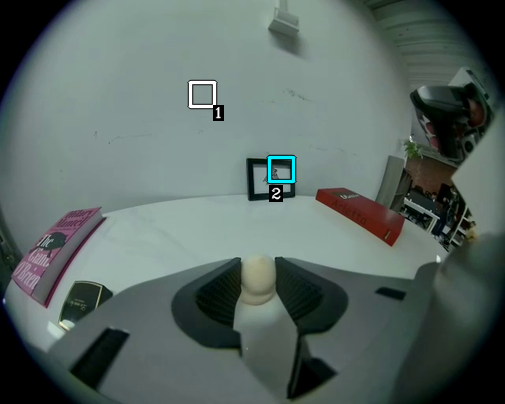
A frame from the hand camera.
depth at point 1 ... 214 millimeters.
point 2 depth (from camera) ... 342 millimeters.
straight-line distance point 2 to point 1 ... 291 millimeters.
